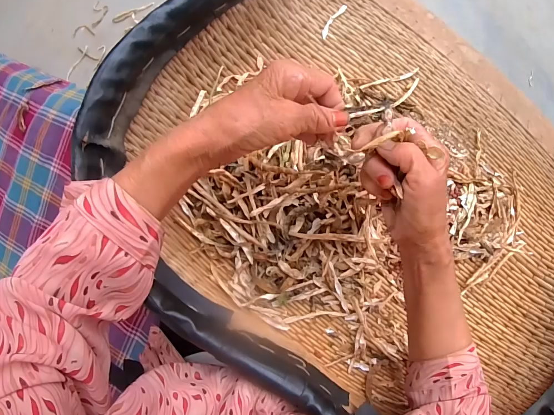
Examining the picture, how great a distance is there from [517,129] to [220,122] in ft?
1.48

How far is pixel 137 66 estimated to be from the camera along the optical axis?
0.29 m

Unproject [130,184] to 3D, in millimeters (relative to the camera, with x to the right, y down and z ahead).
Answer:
(-99, -16, 216)

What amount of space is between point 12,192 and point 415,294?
2.227ft

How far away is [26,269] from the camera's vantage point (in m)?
0.19

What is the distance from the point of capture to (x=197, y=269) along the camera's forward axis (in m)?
0.39

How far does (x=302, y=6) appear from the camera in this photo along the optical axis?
41.7 centimetres

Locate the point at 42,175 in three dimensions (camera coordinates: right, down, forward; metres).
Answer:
(-0.412, -0.059, 0.497)

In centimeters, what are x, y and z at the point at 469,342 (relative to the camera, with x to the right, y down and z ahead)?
(18.4, 13.0, 27.4)

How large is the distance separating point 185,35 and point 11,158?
46.8 centimetres

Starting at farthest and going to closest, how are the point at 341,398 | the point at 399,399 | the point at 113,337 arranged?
the point at 113,337 > the point at 399,399 > the point at 341,398

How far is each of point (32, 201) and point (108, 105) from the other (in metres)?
0.38

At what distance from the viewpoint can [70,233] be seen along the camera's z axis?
0.20 metres

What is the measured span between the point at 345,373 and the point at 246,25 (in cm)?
45.3

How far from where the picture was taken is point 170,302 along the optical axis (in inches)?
10.68

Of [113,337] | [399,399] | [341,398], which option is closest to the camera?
[341,398]

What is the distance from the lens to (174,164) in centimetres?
22.4

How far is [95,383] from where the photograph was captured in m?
0.20

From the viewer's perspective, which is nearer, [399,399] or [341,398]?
[341,398]

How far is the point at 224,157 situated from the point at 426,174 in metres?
0.15

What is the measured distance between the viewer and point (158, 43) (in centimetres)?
30.0
